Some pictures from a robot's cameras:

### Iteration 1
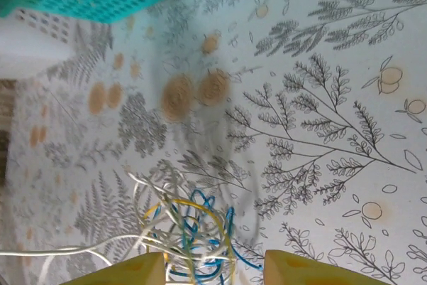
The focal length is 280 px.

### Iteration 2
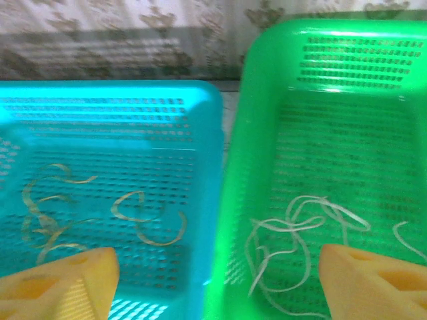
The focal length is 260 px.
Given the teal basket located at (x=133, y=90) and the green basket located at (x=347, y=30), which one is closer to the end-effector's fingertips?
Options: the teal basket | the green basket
the teal basket
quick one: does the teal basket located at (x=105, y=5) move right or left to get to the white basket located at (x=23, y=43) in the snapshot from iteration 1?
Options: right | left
left
